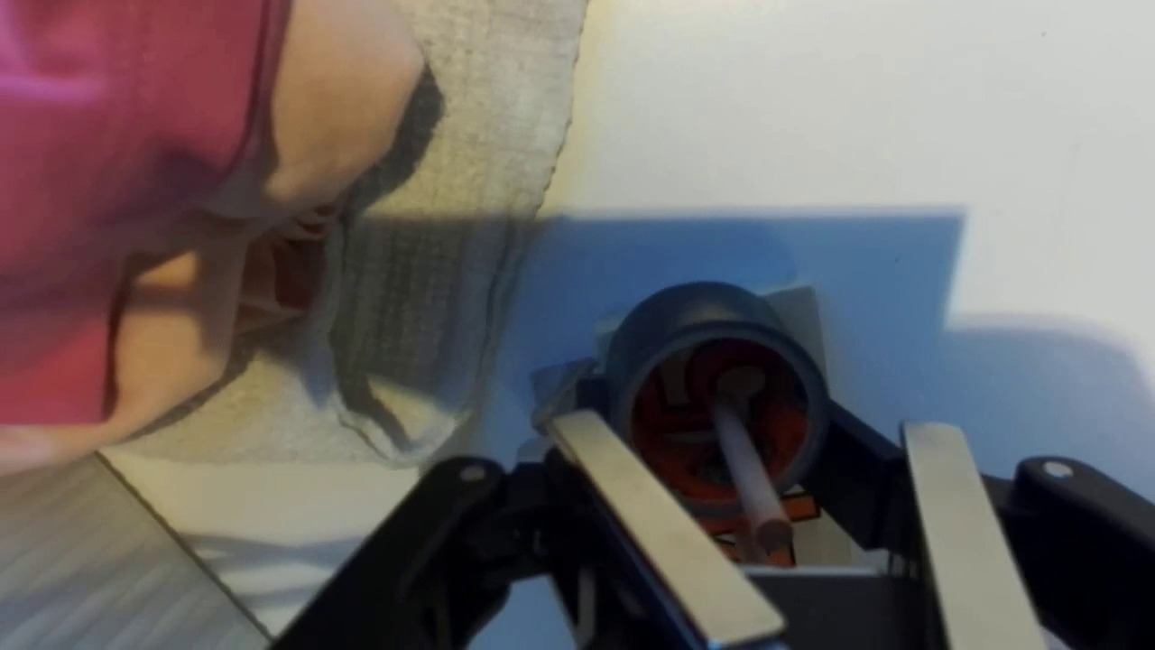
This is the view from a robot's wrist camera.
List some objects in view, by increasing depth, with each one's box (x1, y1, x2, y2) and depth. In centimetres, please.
1. pink and peach fabric: [0, 0, 422, 473]; 10.6 cm
2. beige cloth: [116, 0, 585, 466]; 17.4 cm

